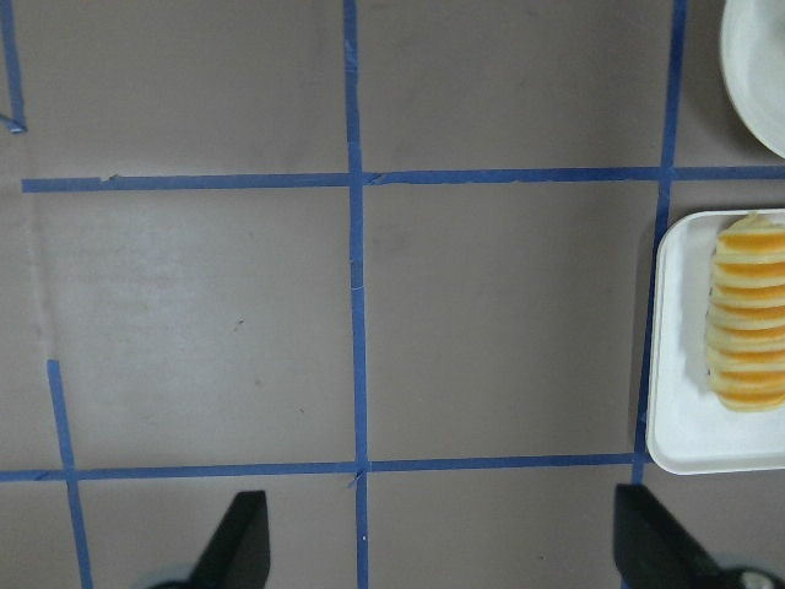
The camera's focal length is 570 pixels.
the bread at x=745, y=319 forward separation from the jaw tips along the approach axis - 270mm
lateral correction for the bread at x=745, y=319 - right by 250mm
